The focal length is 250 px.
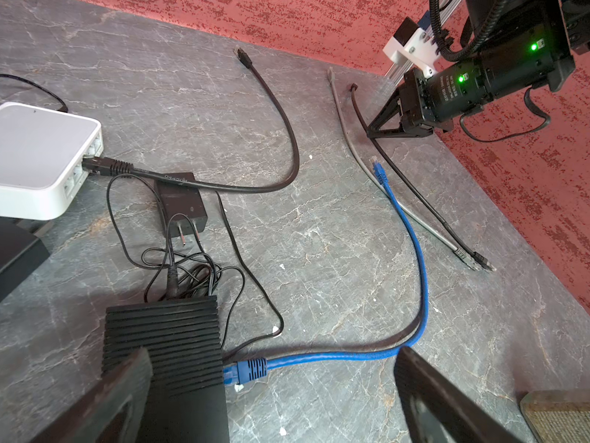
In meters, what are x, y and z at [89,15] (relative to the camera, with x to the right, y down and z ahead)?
(-0.283, -0.264, 0.314)

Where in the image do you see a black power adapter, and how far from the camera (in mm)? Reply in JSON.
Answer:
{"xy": [181, 207], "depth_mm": 205}

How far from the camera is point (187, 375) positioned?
144 mm

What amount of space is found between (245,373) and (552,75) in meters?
0.38

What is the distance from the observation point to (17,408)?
12.5 centimetres

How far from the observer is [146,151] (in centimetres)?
24.9

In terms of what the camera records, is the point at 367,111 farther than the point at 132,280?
Yes

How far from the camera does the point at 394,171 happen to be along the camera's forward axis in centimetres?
46.8

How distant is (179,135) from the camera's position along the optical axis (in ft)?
0.92

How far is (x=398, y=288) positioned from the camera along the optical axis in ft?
1.04

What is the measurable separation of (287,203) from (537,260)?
1.773 ft

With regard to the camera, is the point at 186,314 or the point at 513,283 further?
the point at 513,283

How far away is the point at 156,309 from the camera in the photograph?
150 millimetres

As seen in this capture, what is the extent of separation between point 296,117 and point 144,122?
0.23 m

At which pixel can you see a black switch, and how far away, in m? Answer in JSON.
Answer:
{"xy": [166, 345], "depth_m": 0.144}

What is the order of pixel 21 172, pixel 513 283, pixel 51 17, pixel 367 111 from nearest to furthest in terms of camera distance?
1. pixel 21 172
2. pixel 51 17
3. pixel 513 283
4. pixel 367 111

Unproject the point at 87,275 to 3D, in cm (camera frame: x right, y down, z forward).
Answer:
(-15.3, 3.7, 17.0)

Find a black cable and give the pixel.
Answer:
(278, 106)

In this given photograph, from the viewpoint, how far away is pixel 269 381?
0.635 feet

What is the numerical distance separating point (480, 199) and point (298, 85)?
443 millimetres
